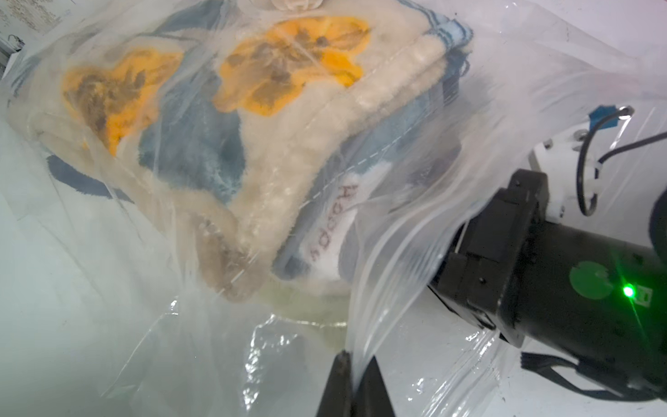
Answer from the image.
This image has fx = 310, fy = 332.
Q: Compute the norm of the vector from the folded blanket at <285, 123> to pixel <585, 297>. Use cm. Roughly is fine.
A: 16 cm
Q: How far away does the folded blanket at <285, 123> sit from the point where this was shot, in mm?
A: 166 mm
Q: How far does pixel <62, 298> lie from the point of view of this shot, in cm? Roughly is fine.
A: 32 cm
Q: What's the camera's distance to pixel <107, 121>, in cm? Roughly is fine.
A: 24 cm
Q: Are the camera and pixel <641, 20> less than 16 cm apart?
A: No
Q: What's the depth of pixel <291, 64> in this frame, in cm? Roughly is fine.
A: 18 cm
